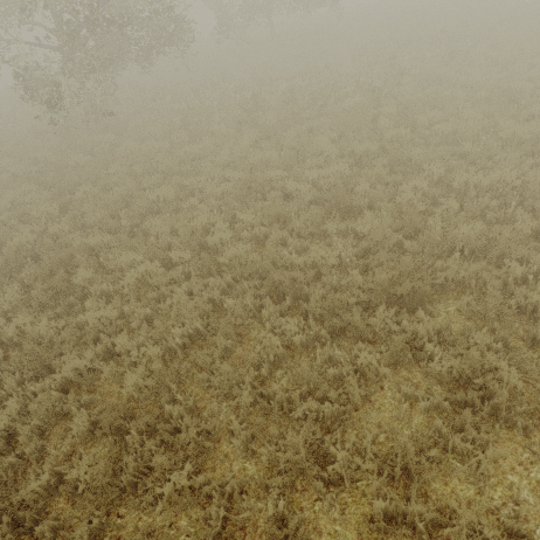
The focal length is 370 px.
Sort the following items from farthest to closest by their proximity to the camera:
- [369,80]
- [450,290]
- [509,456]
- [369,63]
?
[369,63] → [369,80] → [450,290] → [509,456]

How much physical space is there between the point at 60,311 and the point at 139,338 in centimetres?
217

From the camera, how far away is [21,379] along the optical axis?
577 centimetres

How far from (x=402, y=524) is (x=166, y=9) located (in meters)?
18.2

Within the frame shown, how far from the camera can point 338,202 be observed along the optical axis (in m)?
8.29

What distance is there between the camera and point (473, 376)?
4416mm

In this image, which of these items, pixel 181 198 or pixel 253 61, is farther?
pixel 253 61

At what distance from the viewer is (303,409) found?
4515 mm

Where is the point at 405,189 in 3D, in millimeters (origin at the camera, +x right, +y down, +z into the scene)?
(2775, -1635, 7648)

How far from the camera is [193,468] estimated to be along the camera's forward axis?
14.0ft

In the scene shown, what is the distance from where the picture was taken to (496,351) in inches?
184

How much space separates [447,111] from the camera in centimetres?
1074

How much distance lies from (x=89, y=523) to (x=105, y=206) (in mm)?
7621

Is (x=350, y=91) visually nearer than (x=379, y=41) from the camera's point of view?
Yes

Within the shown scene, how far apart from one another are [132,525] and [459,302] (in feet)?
16.3

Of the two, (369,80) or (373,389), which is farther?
(369,80)

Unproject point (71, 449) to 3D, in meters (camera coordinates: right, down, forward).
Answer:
(-2.61, 2.37, 4.93)

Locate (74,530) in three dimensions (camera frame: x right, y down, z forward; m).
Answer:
(-1.99, 2.65, 3.78)

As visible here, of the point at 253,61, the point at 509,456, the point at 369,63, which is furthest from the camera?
the point at 253,61

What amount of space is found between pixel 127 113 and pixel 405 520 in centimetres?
1821

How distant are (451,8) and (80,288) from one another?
2972 cm

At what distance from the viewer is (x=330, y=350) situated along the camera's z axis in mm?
5434

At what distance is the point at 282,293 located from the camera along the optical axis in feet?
20.6
